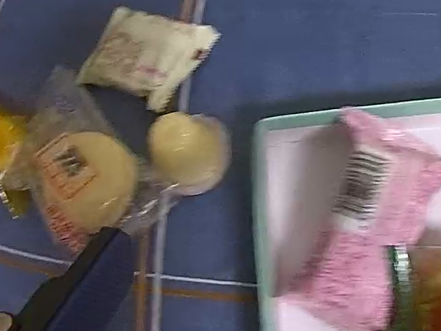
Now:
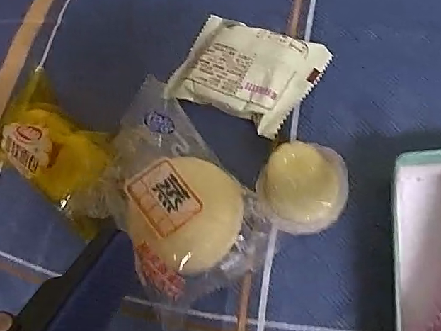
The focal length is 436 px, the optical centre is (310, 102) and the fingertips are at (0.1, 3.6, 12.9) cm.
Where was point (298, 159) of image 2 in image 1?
[175, 128]
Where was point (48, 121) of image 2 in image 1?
out of view
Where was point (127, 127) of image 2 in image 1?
[40, 110]
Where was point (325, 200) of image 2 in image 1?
[208, 164]
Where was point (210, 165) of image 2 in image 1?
[105, 137]
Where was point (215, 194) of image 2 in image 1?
[109, 162]
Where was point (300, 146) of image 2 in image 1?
[179, 116]
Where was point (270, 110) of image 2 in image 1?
[158, 87]
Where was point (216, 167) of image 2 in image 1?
[110, 139]
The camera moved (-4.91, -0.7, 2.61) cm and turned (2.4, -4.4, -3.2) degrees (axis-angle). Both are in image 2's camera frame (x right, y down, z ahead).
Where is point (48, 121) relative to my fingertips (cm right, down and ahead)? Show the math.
Match in image 1: out of view, so can't triangulate
Depth ≈ 21.1 cm
Right of the camera ≈ -14.6 cm
Down from the camera ≈ 1.1 cm
From the fingertips = (right, down, depth) - fingertips = (-14.6, 1.1, 21.1) - (0.1, 3.6, 12.9) = (-14.7, -2.5, 8.2) cm
Between the fingers? no
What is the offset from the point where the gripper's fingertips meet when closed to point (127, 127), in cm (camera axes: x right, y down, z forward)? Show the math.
Match in image 1: (40, 110)
Lens distortion: too large to triangulate
Depth ≈ 19.9 cm
Right of the camera ≈ -8.9 cm
Down from the camera ≈ 1.2 cm
From the fingertips = (right, down, depth) - fingertips = (-8.9, 1.2, 19.9) - (0.1, 3.6, 12.9) = (-9.0, -2.4, 7.0) cm
Between the fingers? no
